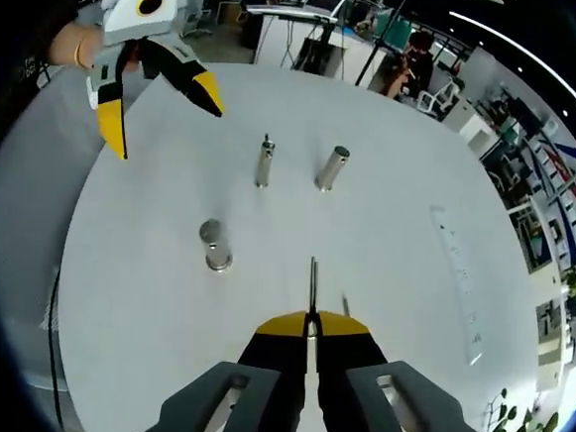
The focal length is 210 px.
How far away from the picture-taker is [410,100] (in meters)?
1.750

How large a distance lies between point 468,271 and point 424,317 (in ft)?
0.539

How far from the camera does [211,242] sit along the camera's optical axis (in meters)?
0.140

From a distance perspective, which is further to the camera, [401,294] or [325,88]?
[325,88]

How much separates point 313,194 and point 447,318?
0.900 feet

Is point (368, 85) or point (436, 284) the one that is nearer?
point (436, 284)

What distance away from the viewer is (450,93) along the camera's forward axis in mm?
2150

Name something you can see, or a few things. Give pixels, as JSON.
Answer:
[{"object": "pins", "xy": [313, 279]}]

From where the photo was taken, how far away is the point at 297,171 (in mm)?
281

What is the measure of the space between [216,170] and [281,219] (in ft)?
0.340

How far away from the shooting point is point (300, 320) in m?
0.096

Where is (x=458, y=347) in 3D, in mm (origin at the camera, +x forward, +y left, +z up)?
(192, -258, -204)

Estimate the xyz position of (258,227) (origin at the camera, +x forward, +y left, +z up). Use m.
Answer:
(0.226, 0.032, -0.012)

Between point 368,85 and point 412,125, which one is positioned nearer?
point 412,125

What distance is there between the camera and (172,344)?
14.5cm

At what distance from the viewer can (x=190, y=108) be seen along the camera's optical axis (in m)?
0.304

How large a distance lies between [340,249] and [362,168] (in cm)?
15.4

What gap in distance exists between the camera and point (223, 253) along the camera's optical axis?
0.561ft
